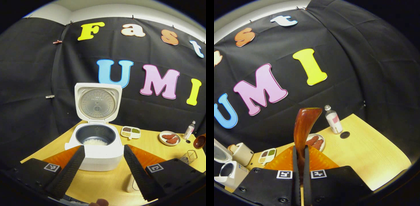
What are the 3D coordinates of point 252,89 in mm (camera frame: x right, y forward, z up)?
(-461, 546, 113)

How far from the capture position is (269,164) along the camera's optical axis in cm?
7.1

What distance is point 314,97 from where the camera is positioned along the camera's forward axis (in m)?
0.68

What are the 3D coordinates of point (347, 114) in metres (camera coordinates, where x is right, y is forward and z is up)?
(0.281, 0.795, -0.112)

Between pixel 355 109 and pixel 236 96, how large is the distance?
40.82 inches

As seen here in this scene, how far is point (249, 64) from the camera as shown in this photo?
0.50 meters

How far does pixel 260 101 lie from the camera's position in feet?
1.91

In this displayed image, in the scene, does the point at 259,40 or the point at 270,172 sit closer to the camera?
the point at 270,172

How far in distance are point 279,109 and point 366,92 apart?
0.74 m

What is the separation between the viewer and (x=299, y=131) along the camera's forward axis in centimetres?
11.1

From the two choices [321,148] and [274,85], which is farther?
[274,85]

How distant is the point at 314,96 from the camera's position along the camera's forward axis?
0.68m

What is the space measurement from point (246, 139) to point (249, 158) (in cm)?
21.6

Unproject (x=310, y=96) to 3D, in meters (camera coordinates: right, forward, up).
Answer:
(-0.046, 0.671, 0.056)

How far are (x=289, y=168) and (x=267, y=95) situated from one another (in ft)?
2.06

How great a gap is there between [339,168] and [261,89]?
0.68 meters

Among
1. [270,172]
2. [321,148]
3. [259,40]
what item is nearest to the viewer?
[270,172]

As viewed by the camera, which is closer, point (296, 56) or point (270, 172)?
point (270, 172)

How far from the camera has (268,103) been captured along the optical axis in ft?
1.97

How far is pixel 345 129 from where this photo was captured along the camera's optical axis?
1.631 ft

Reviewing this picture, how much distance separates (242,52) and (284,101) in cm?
60.1

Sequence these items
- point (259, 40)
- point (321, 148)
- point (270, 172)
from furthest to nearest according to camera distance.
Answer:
point (259, 40), point (321, 148), point (270, 172)

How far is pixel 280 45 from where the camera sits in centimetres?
53.7
